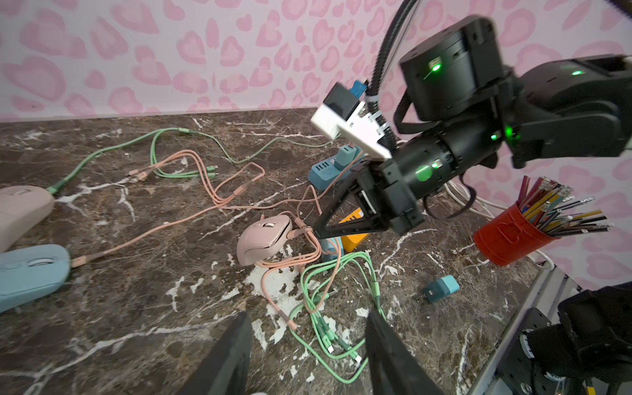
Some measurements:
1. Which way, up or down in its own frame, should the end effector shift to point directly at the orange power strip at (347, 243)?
down
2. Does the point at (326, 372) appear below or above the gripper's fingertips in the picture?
below
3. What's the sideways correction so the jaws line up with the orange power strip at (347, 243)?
71 mm to the right
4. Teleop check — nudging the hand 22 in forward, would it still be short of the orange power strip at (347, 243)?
no
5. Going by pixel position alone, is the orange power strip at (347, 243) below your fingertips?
no
